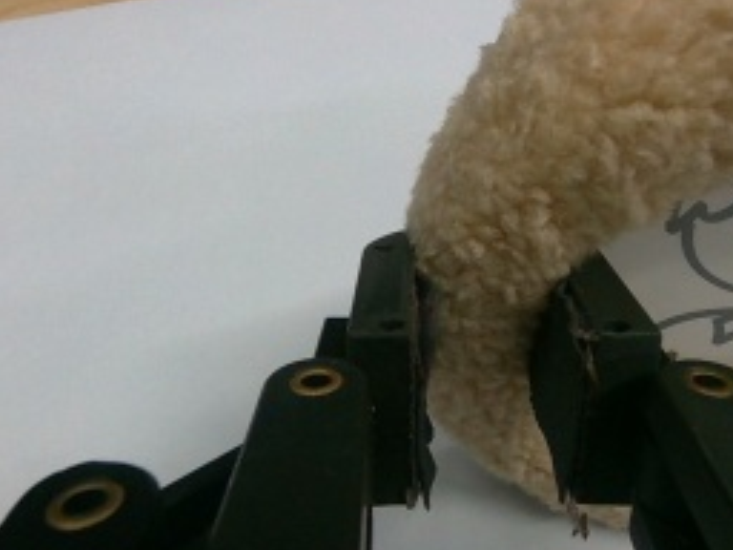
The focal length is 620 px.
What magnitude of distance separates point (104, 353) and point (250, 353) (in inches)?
1.56

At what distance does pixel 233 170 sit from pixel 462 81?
10.3cm

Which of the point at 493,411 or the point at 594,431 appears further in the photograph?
the point at 493,411

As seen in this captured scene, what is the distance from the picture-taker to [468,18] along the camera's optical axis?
0.955 ft

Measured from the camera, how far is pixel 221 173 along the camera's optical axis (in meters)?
0.223

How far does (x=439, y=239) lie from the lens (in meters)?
0.091

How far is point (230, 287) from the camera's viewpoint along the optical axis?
188 millimetres

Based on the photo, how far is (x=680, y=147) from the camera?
7.3 centimetres

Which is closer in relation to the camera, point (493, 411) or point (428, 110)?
point (493, 411)

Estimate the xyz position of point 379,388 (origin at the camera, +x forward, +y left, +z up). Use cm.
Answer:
(7.6, -0.2, -1.4)

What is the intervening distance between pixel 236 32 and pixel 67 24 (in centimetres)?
8.0

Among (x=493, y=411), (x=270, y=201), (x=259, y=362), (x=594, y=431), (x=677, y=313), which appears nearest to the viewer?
(x=594, y=431)

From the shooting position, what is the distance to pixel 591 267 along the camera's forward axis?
0.089m

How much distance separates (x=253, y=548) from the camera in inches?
2.00

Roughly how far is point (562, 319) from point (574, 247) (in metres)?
0.012

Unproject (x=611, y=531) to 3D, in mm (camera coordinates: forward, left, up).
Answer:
(136, -55, -58)

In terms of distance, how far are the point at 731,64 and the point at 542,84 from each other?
22 mm

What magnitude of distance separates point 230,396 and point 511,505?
0.247ft

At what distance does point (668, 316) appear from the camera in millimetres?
122

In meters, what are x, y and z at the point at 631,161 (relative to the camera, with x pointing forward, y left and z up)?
(0.076, -0.033, 0.014)

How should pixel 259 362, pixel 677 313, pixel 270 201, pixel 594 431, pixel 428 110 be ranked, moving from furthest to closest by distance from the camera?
pixel 428 110, pixel 270 201, pixel 259 362, pixel 677 313, pixel 594 431

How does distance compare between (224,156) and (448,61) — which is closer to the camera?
(224,156)

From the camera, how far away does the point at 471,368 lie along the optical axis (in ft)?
0.317
